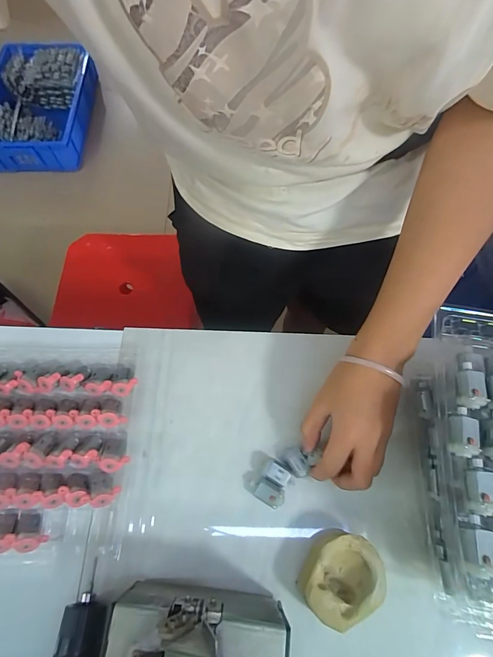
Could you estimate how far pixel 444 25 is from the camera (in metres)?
0.160

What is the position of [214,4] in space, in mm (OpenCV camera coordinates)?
(-14, -139, 159)

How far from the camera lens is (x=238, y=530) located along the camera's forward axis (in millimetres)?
337

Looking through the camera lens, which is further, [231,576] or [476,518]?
[231,576]

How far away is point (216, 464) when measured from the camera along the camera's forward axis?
0.367 m

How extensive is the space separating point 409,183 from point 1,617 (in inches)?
21.26

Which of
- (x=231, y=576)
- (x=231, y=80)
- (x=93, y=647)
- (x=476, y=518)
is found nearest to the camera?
(x=231, y=80)

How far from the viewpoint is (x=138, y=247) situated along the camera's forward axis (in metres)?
0.843

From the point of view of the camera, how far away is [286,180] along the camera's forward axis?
1.004 ft

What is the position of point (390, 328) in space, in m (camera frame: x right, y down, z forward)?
(0.123, 0.001, 0.313)

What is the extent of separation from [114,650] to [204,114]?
35.1 centimetres

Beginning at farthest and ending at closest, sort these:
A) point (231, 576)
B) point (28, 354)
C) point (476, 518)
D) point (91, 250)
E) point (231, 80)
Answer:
1. point (91, 250)
2. point (28, 354)
3. point (231, 576)
4. point (476, 518)
5. point (231, 80)

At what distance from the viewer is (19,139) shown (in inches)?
63.45

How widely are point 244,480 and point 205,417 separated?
7.5 centimetres

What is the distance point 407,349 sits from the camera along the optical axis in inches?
12.43

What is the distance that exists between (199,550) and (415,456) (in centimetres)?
22.3

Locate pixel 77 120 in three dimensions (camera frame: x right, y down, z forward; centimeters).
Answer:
(-75.6, -93.0, 164.0)

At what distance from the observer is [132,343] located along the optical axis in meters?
0.416

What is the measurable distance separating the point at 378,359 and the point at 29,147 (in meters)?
1.730

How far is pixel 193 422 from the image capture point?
382 mm

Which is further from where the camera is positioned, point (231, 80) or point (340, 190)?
point (340, 190)

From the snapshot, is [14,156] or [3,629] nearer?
[3,629]

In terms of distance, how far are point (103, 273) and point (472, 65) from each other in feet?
2.523
